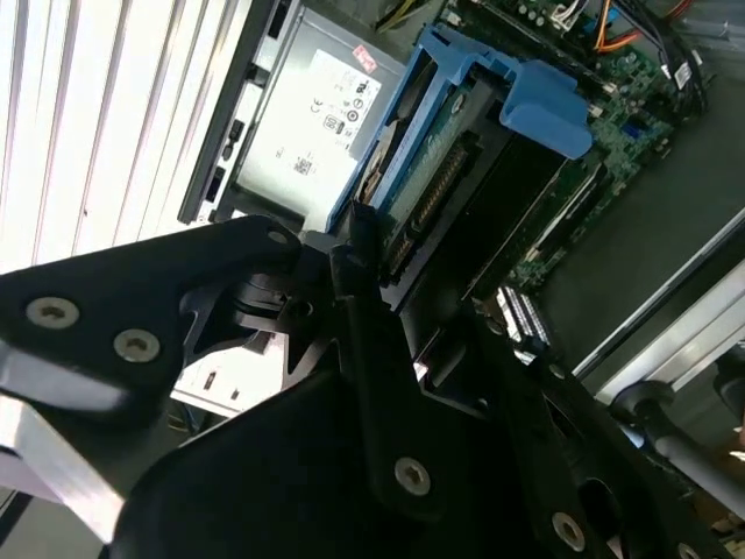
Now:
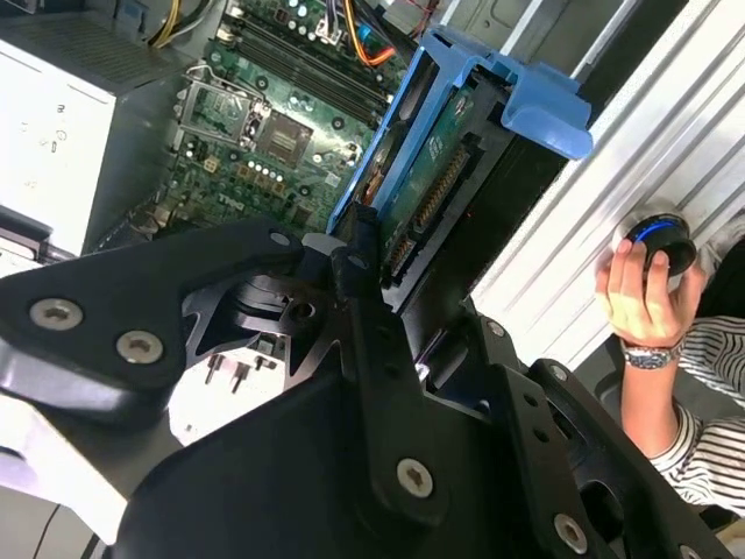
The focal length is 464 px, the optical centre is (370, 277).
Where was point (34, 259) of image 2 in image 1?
hidden
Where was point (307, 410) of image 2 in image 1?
on the gripper
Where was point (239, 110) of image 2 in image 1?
hidden
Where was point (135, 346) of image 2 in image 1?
on the gripper
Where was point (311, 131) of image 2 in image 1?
hidden
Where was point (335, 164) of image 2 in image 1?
hidden
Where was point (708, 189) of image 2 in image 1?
out of view
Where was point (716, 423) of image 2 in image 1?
out of view
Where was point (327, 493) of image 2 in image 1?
on the gripper
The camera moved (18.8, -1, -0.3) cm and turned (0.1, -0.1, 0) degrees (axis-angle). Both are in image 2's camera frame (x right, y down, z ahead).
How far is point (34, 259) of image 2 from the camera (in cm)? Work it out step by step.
In image 1: hidden, so can't triangulate
Estimated depth ≈ 32.9 cm
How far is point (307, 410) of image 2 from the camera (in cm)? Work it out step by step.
In image 1: it moves with the camera, so can't triangulate
Estimated depth ≈ 7.5 cm
